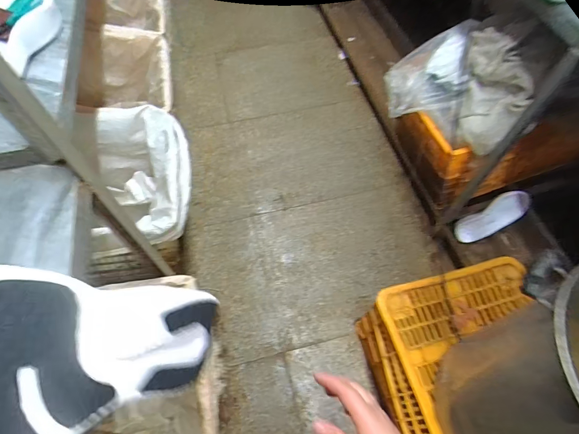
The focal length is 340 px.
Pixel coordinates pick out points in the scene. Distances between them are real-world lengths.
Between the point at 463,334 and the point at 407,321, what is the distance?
0.477 feet

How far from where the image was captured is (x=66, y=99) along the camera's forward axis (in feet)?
2.102

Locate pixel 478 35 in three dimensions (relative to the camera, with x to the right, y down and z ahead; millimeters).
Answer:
(614, -591, 1119)

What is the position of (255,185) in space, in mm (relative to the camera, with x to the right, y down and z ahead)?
(-167, -154, 1704)

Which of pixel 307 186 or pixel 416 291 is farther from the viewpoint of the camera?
pixel 307 186

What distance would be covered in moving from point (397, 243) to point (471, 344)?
0.753 metres

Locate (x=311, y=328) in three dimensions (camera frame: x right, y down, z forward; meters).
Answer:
(0.088, 0.442, 1.370)

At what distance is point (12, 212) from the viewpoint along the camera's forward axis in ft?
1.668

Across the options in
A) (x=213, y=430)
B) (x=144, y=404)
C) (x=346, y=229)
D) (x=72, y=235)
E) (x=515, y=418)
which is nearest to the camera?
(x=72, y=235)

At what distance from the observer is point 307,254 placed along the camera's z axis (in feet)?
4.930

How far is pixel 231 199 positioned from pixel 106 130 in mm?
616

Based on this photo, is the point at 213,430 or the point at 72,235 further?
the point at 213,430

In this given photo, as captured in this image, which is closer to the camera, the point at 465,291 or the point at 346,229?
the point at 465,291

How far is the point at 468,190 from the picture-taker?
4.402 feet

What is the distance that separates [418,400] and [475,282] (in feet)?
1.301

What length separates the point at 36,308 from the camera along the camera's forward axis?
20.1 cm

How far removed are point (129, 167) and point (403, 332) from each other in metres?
1.132

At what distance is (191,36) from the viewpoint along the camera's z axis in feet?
7.790

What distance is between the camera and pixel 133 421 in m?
0.982

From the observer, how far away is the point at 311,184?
173.6cm

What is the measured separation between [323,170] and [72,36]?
1.248m

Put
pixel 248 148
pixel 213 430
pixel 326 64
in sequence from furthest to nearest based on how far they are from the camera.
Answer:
pixel 326 64 → pixel 248 148 → pixel 213 430

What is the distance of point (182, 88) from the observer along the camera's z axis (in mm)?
2141
